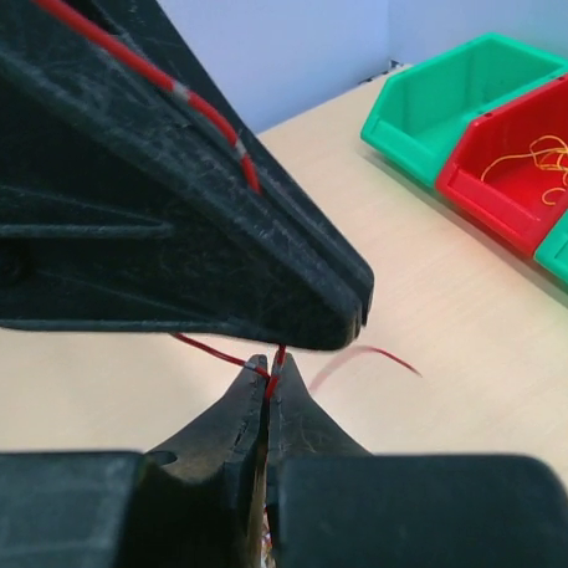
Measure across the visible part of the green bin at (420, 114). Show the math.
Real span ≈ 18.9 cm
Edge pixels: (384, 154), (517, 42)
Span in pixels = √((517 − 384)² + (154 − 42)²) = 174 px
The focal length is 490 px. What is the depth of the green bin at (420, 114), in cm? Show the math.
Distance from the camera = focal length × real span ÷ span in pixels = 490 × 18.9 ÷ 174 = 53.2 cm
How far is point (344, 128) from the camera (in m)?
0.603
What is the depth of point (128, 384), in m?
0.404
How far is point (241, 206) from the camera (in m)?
0.084
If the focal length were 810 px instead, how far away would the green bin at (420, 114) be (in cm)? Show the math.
Distance from the camera = focal length × real span ÷ span in pixels = 810 × 18.9 ÷ 174 = 88.0 cm
